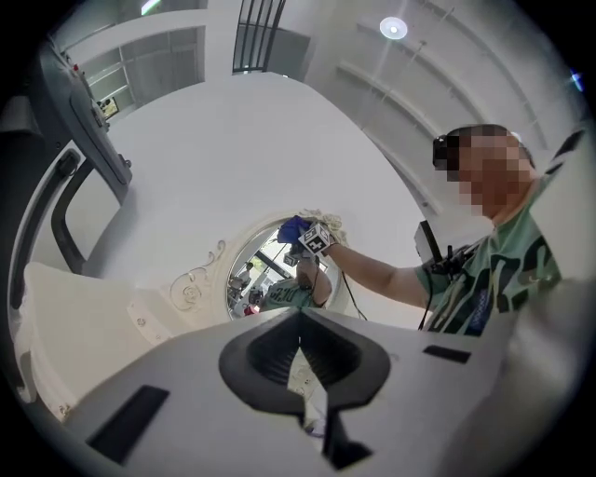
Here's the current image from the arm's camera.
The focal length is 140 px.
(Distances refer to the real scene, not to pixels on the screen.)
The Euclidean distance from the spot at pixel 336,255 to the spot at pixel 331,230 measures 20.0 centimetres.
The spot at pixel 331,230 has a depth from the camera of 67.3 centimetres.
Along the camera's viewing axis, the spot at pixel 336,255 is 50.3 centimetres out.
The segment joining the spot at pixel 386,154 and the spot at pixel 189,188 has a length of 525.8 centimetres.
